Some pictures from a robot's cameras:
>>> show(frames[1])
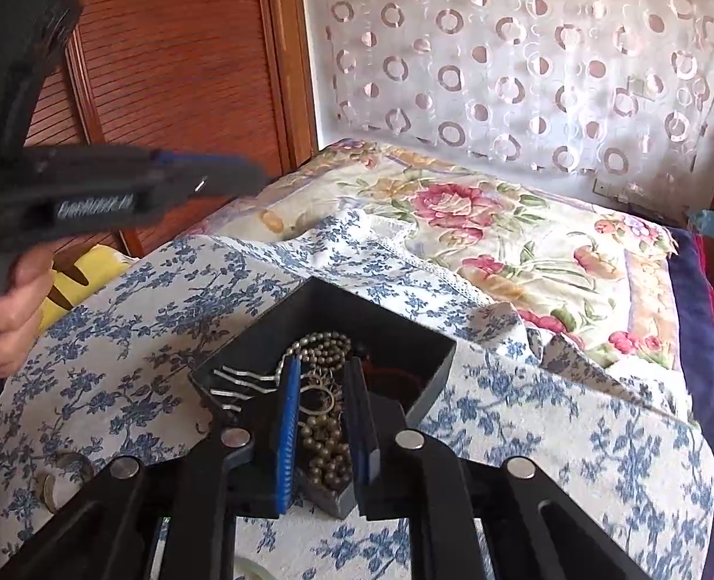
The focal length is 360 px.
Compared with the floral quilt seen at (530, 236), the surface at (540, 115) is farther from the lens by 0.598 meters.
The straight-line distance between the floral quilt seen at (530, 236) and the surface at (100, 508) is 1.059 meters.
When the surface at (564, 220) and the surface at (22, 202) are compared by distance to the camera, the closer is the surface at (22, 202).
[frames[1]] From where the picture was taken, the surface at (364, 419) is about 0.089 meters away.
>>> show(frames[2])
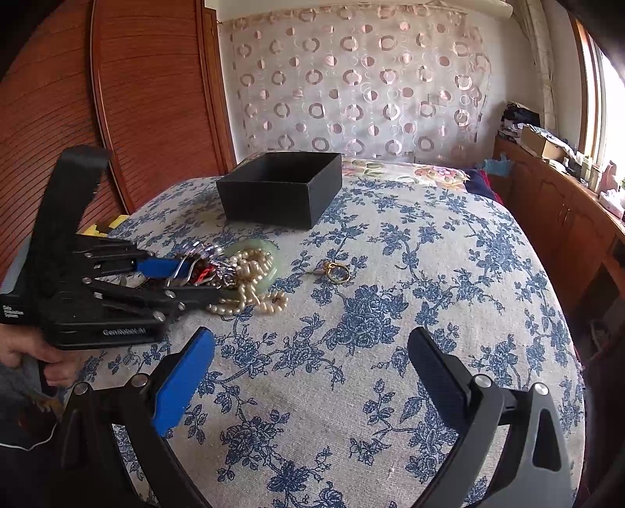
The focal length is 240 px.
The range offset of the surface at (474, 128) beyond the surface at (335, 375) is 1.292 meters.
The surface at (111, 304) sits 0.101 meters from the camera.
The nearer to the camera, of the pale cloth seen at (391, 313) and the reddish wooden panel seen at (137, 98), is the pale cloth.
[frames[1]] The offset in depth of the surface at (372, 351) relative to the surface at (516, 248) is -0.612 meters.
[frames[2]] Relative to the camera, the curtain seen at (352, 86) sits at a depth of 1.576 meters.
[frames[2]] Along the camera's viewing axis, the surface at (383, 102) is 1.601 meters out.
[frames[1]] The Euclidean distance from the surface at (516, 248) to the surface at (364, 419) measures 0.920 meters.
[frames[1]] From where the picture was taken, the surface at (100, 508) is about 0.045 meters away.
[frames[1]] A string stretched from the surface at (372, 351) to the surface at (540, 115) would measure 1.827 meters.
